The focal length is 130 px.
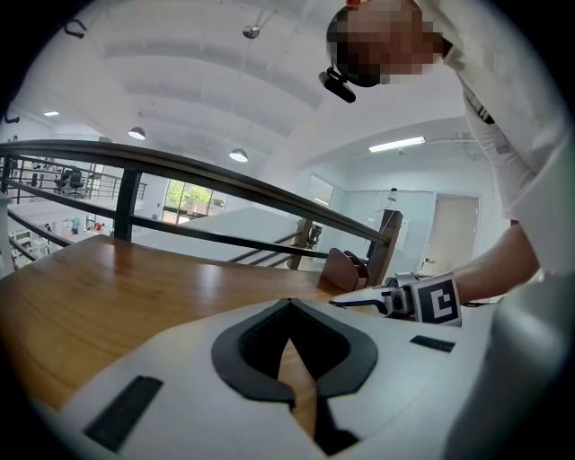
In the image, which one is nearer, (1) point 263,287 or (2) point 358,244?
(1) point 263,287

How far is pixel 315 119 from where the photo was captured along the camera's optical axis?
2400mm

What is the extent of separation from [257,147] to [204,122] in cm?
202.3

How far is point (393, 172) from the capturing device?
2.572m

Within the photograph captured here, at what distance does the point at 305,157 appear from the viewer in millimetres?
2498

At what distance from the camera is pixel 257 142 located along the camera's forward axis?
162.10 inches

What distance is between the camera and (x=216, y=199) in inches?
245.98

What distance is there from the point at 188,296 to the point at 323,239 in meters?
3.872

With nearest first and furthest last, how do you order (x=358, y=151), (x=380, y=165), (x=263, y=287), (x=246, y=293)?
(x=246, y=293) < (x=263, y=287) < (x=358, y=151) < (x=380, y=165)

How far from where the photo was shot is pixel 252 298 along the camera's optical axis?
0.861 feet

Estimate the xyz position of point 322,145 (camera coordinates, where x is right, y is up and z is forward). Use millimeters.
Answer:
(590, 1470, 2044)

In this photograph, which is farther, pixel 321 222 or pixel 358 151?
pixel 358 151

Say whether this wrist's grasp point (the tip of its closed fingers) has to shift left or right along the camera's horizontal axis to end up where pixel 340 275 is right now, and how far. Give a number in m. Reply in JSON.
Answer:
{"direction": "right", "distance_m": 0.180}

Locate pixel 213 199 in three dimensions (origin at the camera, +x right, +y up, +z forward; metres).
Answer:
(-3.758, 1.606, 6.172)

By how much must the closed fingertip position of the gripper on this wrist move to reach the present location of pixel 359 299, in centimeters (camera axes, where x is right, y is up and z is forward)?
(11.2, -6.2, 8.7)

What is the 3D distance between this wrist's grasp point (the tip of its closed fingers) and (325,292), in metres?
0.325

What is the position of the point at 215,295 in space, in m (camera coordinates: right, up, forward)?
(-0.145, -0.127, 0.234)

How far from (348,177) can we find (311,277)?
4.055m

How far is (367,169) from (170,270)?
418.1 cm

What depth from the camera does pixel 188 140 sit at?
13.648ft

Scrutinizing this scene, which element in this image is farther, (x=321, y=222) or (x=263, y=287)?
(x=321, y=222)

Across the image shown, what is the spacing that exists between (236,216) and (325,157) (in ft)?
5.800

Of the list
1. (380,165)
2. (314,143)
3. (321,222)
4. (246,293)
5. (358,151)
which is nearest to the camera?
(246,293)

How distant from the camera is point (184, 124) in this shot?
127.60 inches

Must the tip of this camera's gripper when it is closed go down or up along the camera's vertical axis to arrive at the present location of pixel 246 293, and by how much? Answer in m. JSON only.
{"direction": "down", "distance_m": 0.085}

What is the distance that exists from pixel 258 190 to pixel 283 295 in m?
0.372

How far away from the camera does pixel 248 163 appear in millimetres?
5614
